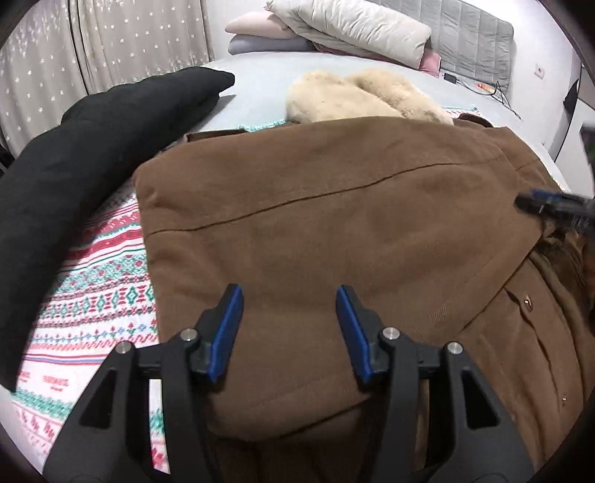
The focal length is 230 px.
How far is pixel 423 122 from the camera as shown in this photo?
185 millimetres

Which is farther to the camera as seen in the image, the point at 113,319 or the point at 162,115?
the point at 162,115

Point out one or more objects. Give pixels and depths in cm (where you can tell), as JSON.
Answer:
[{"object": "black garment", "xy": [93, 156]}, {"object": "cream fur hood", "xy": [364, 97]}, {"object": "grey bed", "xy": [268, 74]}, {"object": "large brown coat", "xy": [334, 230], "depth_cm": 13.1}]

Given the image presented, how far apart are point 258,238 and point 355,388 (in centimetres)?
9.4

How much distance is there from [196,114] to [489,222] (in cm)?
40.0

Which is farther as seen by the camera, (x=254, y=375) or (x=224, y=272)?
(x=224, y=272)

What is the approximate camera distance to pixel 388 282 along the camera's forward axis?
0.11 meters

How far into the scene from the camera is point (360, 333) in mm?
76

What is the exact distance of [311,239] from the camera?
12.8 cm

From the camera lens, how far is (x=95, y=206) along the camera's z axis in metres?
0.18

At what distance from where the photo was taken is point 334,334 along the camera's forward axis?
96 millimetres

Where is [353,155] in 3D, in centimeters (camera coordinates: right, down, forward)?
(4.6, -6.3, 16.0)

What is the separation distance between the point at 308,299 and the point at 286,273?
1.8cm

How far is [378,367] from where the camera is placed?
0.06m

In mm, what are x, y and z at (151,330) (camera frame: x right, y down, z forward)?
(-90, 59, 119)

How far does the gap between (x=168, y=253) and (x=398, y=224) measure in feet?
0.46

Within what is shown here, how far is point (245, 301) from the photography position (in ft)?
0.36

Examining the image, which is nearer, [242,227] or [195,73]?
[242,227]
